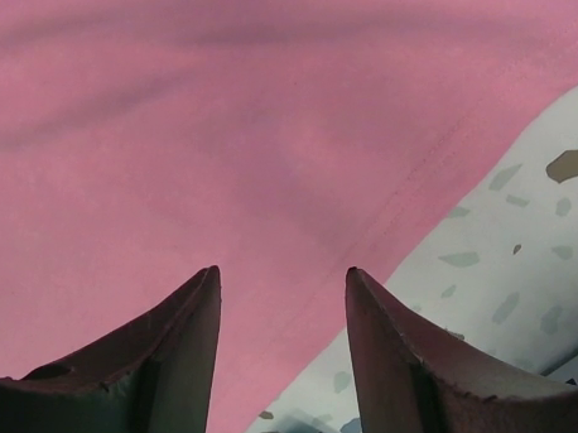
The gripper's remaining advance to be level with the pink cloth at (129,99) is 60 mm.
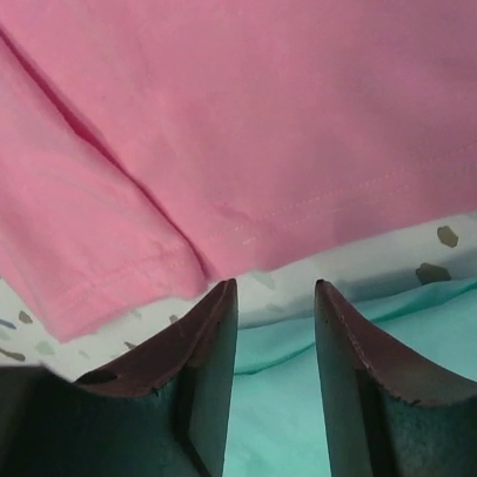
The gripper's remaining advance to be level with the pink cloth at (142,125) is 51 mm.
